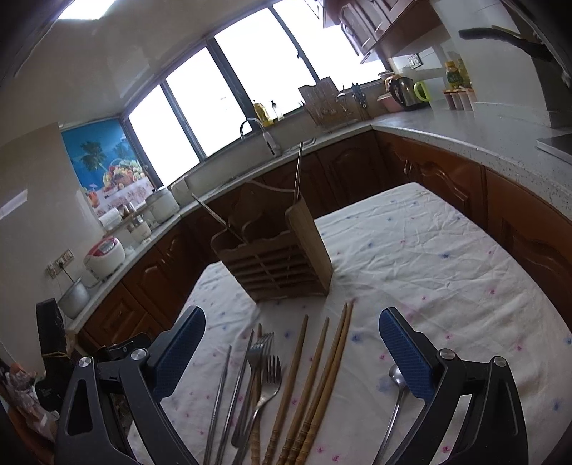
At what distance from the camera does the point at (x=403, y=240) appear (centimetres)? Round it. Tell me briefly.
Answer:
The distance from the camera to the point at (x=403, y=240) is 32 cm.
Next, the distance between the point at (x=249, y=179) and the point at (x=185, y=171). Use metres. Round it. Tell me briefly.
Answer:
The point at (x=249, y=179) and the point at (x=185, y=171) are 1.21 m apart.
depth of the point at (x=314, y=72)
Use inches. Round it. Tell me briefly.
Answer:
The point at (x=314, y=72) has a depth from the camera of 56 in.
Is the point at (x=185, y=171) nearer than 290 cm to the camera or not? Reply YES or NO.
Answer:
YES
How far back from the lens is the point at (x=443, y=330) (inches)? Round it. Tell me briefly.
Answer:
The range from the camera to the point at (x=443, y=330) is 7 in.
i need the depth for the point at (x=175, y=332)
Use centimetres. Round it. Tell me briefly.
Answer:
From where the picture was taken, the point at (x=175, y=332) is about 8 cm away.
